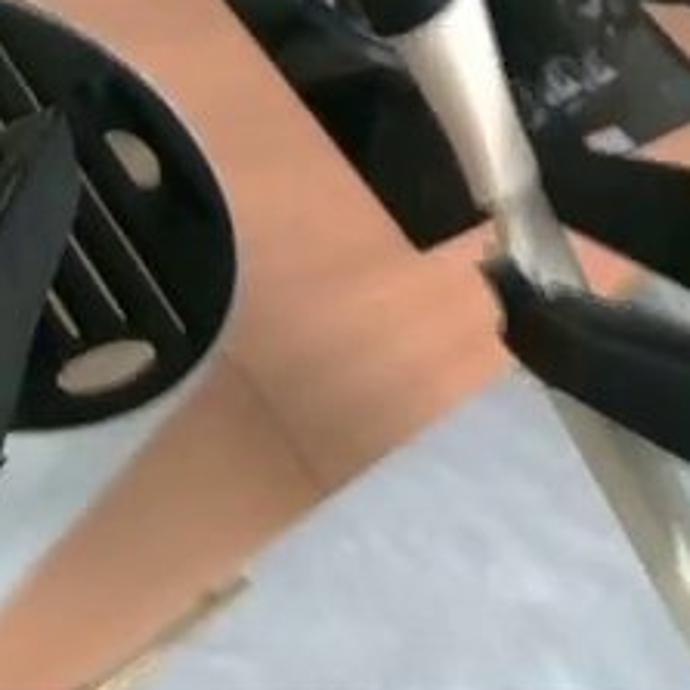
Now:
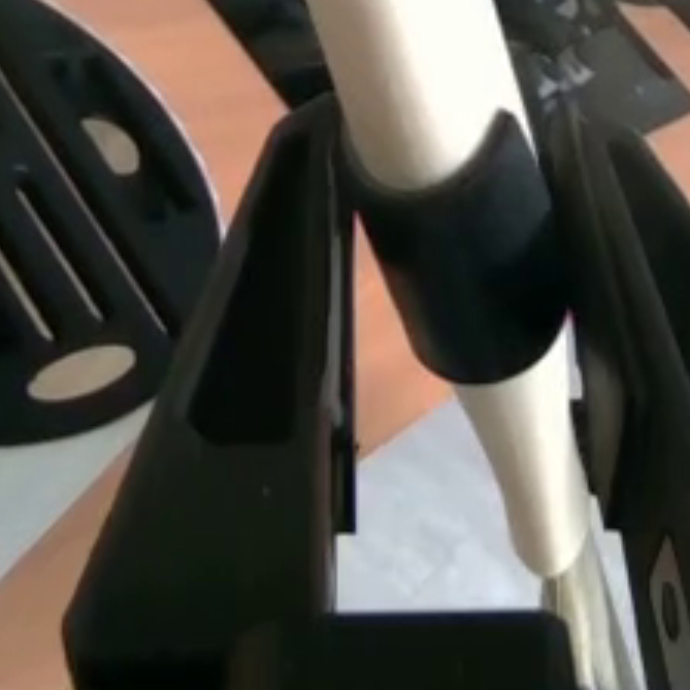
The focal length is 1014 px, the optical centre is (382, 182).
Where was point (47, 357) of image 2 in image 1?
[74, 352]
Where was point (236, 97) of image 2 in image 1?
[260, 106]
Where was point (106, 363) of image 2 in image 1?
[128, 357]
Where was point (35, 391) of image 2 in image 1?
[63, 382]
